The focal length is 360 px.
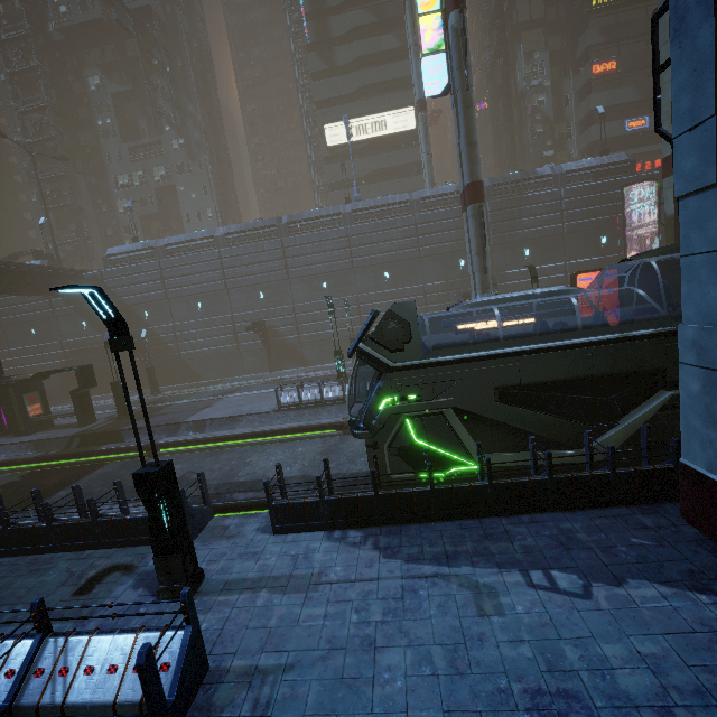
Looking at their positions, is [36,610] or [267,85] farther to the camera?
[267,85]

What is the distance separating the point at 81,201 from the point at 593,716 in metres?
62.2

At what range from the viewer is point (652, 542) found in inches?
244

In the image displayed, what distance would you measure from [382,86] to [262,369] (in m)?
35.0

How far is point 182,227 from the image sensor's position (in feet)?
170

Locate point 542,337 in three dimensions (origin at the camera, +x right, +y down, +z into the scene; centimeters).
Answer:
(428, -48, 832)

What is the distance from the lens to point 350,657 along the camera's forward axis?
4.98 m

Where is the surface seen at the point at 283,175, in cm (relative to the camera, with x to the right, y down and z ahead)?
(-1433, -3522, 6894)

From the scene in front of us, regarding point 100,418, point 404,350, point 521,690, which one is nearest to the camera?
point 521,690

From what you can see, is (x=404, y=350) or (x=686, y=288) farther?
(x=404, y=350)

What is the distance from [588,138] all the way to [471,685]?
48935 millimetres

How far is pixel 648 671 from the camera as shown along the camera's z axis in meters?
4.25

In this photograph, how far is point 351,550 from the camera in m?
7.17

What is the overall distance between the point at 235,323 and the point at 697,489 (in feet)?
110

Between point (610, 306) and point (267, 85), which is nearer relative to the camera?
point (610, 306)

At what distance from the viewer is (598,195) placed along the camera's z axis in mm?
29422

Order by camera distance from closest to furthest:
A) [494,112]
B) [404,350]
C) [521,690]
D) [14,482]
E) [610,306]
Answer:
[521,690]
[404,350]
[14,482]
[610,306]
[494,112]

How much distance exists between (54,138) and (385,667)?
6336 centimetres

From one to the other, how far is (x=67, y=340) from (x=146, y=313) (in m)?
8.94

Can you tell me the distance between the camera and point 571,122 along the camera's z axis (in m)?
40.0

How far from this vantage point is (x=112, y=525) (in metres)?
8.45

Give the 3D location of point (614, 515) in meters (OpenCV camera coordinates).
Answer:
(5.01, 3.08, 7.02)

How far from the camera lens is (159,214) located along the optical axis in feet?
158
